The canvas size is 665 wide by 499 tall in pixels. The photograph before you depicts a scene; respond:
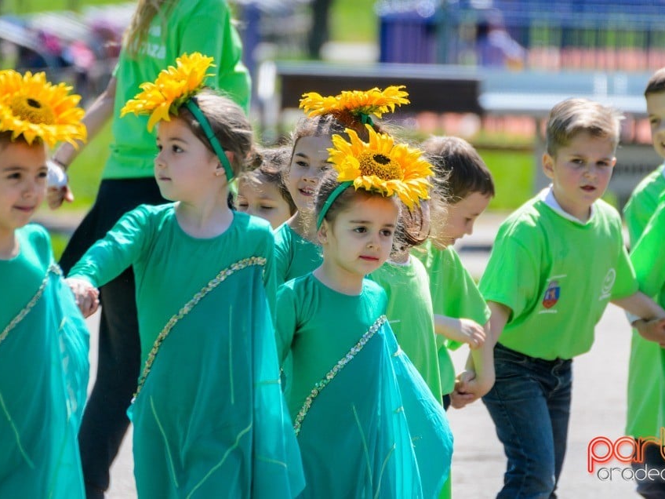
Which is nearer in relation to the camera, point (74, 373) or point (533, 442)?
point (74, 373)

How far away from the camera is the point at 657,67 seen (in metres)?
36.4

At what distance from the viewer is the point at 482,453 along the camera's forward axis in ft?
41.3

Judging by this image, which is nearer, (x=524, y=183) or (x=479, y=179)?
(x=479, y=179)

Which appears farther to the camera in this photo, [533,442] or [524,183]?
[524,183]

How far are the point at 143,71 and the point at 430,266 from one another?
1.51m

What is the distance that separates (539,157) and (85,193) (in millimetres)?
5867

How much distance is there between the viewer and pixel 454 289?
9.21 metres

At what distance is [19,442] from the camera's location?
710 centimetres

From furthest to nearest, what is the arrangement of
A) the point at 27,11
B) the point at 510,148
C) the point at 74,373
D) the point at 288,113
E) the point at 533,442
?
1. the point at 27,11
2. the point at 288,113
3. the point at 510,148
4. the point at 533,442
5. the point at 74,373

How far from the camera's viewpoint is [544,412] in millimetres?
9560

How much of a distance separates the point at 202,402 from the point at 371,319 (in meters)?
0.64

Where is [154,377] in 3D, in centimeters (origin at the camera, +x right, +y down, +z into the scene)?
(-51, 37, 753)

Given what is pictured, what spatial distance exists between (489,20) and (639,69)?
5.29 meters

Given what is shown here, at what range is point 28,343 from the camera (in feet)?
23.5

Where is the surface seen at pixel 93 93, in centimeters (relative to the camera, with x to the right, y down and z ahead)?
(-356, -232, 3911)

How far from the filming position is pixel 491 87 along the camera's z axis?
25214 mm

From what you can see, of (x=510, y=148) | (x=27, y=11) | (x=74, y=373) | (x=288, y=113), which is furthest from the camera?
(x=27, y=11)

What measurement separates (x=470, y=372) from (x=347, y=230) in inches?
61.9

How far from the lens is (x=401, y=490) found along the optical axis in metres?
7.91

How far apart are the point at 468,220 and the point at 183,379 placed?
2.24 m

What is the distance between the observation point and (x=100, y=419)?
9339 mm

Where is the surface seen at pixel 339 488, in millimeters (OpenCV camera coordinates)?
(20, 704, 7730)
